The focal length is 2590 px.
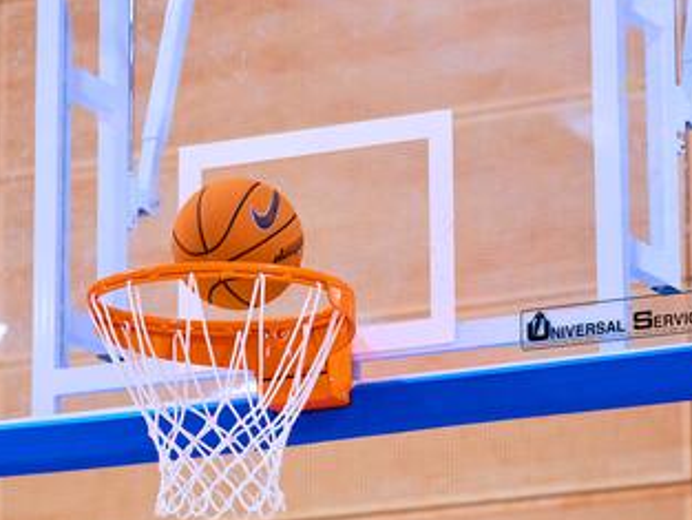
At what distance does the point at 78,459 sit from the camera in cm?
490

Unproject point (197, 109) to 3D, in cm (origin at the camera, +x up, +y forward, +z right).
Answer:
(30, 513, -29)

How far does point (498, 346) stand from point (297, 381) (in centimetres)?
38

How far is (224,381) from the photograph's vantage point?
4.82m

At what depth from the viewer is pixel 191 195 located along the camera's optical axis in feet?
16.1

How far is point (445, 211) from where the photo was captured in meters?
4.86

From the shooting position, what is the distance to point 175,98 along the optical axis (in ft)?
16.9

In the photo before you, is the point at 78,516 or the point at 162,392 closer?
the point at 162,392

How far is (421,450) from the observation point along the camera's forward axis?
22.2ft

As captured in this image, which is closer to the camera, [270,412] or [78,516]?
[270,412]

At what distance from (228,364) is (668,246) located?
831mm

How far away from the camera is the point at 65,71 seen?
5.22m

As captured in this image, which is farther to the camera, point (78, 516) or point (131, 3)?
point (78, 516)

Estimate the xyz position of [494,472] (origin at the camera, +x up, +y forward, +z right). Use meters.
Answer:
(-0.55, 6.69, 0.38)

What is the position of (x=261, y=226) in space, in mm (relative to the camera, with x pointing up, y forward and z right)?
(61, 4743, -154)

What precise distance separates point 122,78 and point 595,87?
101cm

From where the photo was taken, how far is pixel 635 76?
4.81 metres

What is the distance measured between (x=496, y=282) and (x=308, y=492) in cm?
224

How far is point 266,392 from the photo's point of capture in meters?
4.76

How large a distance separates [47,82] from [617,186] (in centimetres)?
120

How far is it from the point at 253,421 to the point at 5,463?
1.66 feet
